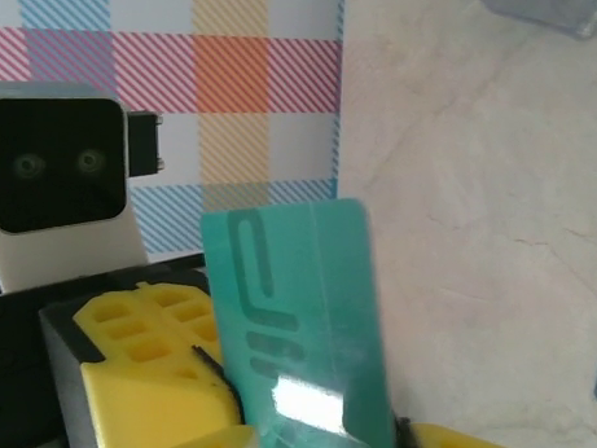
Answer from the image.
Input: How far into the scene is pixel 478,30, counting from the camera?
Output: Its depth is about 33.5 cm.
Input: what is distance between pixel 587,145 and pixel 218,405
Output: About 22.9 cm.
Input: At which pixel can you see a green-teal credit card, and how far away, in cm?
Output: 303,321, 8.9 cm
